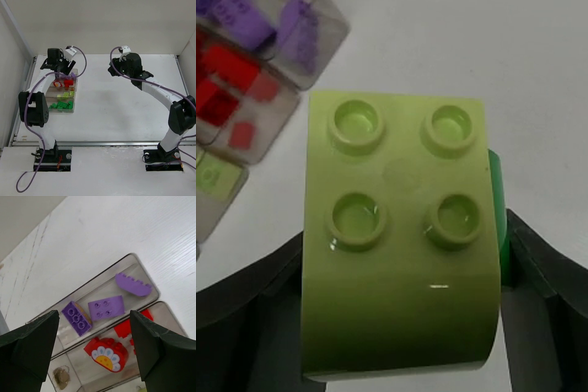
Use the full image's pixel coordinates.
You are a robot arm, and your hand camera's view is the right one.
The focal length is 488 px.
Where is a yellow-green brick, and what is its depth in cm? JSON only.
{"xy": [399, 229], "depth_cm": 9.9}
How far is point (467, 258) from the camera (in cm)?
9.9
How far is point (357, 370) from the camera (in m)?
0.10
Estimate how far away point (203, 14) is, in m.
0.46
